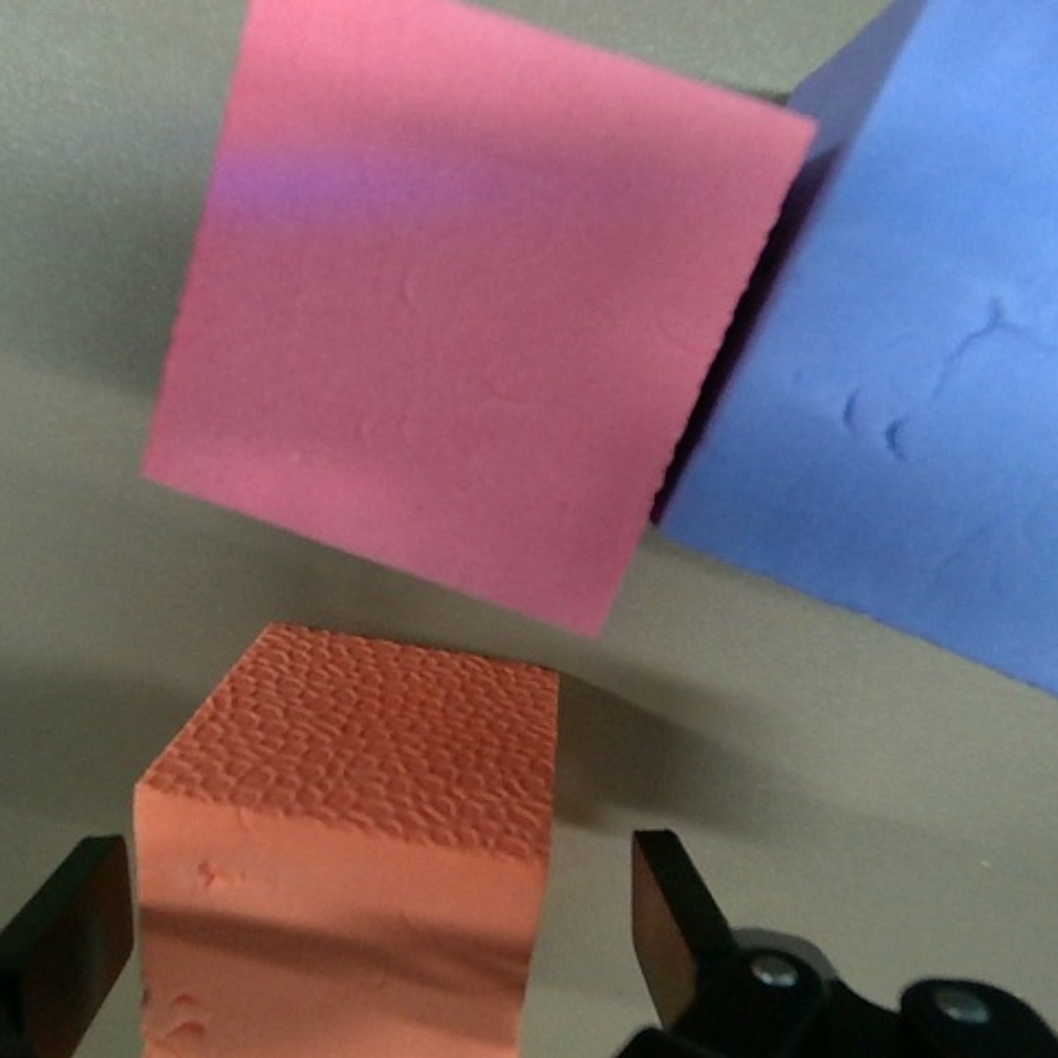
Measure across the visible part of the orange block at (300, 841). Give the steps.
True size ≈ 5.8 cm
Opposite edges: (137, 841), (547, 841)
Size in pixels = 547 − 137 = 410 px
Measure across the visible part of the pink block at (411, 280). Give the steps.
True size ≈ 5.7 cm
Opposite edges: (205, 212), (702, 377)
Size in pixels = √((702 − 205)² + (377 − 212)²) = 524 px
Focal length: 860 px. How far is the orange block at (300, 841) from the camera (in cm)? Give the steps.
Distance from the camera = focal length × true size / size in pixels = 860 × 5.8 / 410 = 12.2 cm
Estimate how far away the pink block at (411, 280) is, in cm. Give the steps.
Distance from the camera = focal length × true size / size in pixels = 860 × 5.7 / 524 = 9.4 cm
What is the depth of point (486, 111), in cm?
8.5
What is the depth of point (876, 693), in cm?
15.5
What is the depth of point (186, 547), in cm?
16.8
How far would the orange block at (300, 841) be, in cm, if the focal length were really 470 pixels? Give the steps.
Distance from the camera = focal length × true size / size in pixels = 470 × 5.8 / 410 = 6.6 cm
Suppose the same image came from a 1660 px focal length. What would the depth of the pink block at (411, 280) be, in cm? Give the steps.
Distance from the camera = focal length × true size / size in pixels = 1660 × 5.7 / 524 = 18.1 cm
